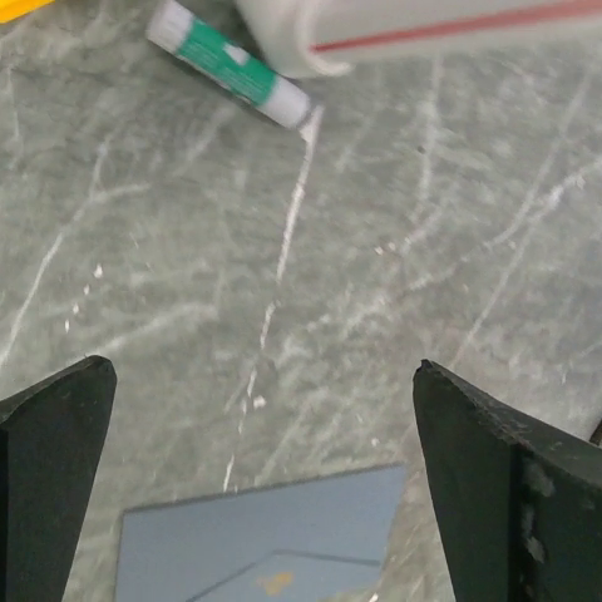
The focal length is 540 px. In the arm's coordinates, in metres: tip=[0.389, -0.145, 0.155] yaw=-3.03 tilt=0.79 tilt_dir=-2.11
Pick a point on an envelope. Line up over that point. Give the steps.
Envelope: pixel (256, 539)
Going straight down, the gripper lands at: (119, 268)
Gap right in the picture ~ 0.080 m
Gap up in the picture ~ -0.197 m
Picture right, in the arm's axes = (cos(yaw), sin(yaw)) = (cos(-3.03), sin(-3.03)) = (-0.994, -0.111)
Picture up, in the arm's axes = (-sin(yaw), cos(yaw)) = (0.111, -0.994)
Move = gap right * picture right + gap up * picture up = 0.080 * (-0.994, -0.111) + (-0.197) * (0.111, -0.994) = (-0.101, 0.187) m
Target = tip + move = (0.389, -0.145) + (-0.101, 0.187) = (0.288, 0.042) m
Distance to move = sqrt((-0.101)**2 + 0.187**2) = 0.213 m
Lined up before moving (within 0.02 m)? 0.213 >= 0.02, so no
